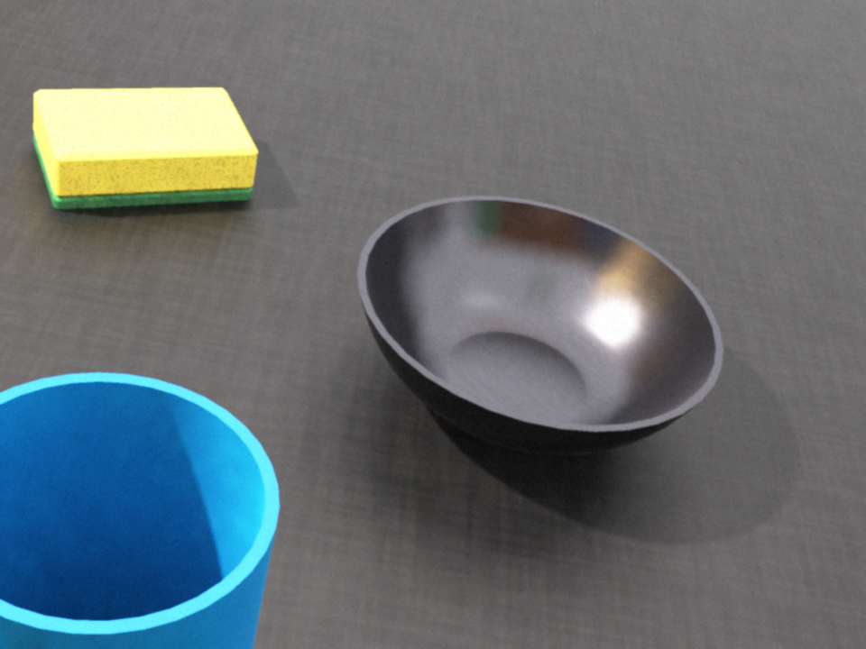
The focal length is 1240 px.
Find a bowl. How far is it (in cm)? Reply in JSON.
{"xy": [537, 324], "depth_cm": 53.2}
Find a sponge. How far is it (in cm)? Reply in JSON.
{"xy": [142, 147], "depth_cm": 53.5}
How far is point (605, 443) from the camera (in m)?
0.43
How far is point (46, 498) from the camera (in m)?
0.31
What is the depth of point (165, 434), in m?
0.30
